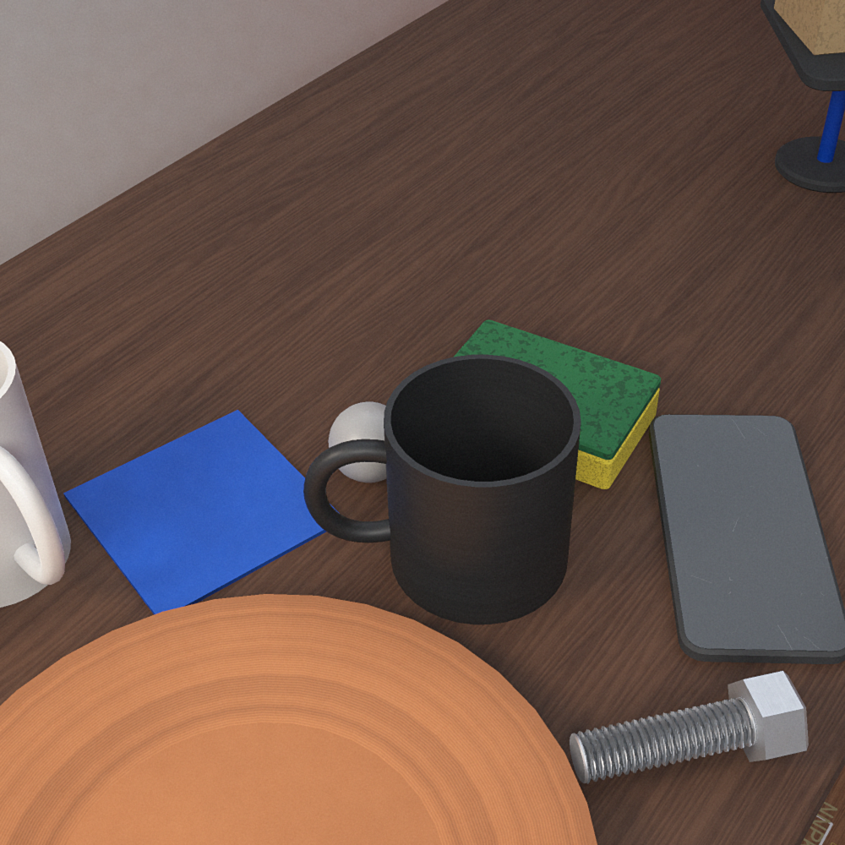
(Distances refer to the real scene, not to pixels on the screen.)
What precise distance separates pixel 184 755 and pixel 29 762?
0.197 ft

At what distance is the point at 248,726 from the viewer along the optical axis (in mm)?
500

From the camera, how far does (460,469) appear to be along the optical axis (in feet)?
1.93

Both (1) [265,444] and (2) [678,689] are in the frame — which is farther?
(1) [265,444]

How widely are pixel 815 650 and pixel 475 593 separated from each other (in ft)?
0.48

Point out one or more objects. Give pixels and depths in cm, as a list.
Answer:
- mug (39, 520): 49.1 cm
- tile (198, 512): 59.2 cm

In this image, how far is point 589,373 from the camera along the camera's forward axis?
62.6cm

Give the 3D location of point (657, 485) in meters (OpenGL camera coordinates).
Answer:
(0.115, -0.031, -0.595)

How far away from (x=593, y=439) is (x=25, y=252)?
392 millimetres

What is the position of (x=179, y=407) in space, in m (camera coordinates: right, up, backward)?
(-0.130, 0.008, -0.652)

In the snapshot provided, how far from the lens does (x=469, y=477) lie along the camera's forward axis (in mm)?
592

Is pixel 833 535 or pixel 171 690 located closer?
pixel 171 690

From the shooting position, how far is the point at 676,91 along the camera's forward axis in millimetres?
904

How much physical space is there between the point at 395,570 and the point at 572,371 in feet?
0.48

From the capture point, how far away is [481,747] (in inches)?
18.90

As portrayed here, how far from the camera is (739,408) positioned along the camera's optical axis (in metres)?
0.64

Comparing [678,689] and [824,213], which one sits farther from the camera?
[824,213]

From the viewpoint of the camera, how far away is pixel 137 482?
60.7 centimetres
